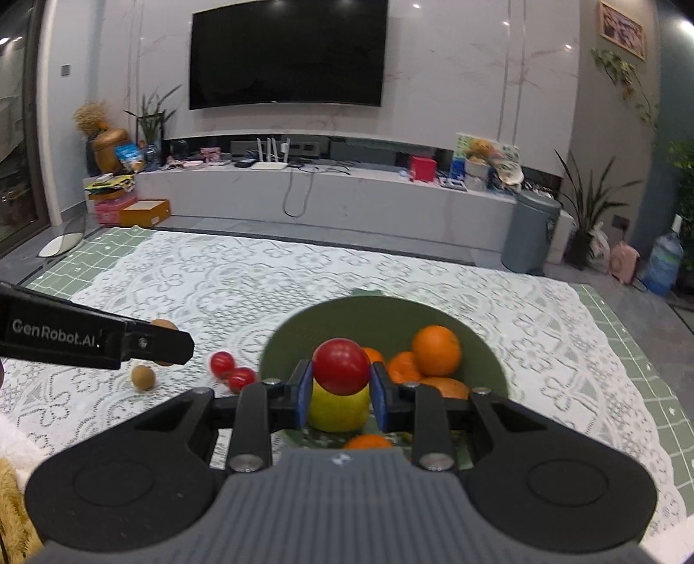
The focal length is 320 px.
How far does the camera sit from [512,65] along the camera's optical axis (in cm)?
136.1

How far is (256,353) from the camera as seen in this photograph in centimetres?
36.1

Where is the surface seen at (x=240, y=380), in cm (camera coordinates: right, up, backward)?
(-9.8, -8.5, -29.5)

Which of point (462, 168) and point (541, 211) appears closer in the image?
point (541, 211)

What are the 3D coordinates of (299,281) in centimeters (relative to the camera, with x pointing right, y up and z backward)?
(-6.6, 1.7, -50.4)

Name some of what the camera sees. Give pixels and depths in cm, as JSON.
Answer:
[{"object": "cherry tomato", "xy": [340, 366], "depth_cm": 13.5}, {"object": "green bowl", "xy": [477, 342], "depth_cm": 27.7}]

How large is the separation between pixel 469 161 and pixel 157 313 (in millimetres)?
1724

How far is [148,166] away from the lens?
1.847 metres

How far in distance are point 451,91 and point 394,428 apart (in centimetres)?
195.9

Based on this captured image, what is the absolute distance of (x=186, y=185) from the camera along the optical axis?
1815mm

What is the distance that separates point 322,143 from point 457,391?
1.888 meters

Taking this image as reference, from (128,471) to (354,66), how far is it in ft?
6.290

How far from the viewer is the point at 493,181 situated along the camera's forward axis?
169.5cm

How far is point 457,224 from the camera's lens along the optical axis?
1.685 m

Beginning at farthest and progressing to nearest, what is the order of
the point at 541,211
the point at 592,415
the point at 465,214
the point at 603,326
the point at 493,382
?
the point at 465,214 > the point at 541,211 > the point at 603,326 > the point at 592,415 > the point at 493,382

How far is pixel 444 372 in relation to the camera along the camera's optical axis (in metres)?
0.272

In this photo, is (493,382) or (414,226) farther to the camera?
(414,226)

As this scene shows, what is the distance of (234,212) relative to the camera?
73.21 inches
